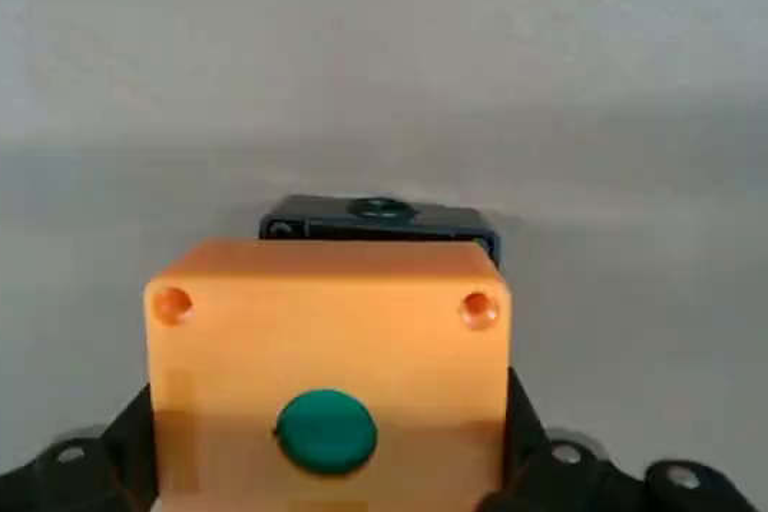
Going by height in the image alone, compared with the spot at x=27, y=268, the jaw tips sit lower.
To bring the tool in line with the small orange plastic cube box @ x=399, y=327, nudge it right.
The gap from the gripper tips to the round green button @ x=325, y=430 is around 4.0 cm.
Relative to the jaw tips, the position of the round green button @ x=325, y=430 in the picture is lower.
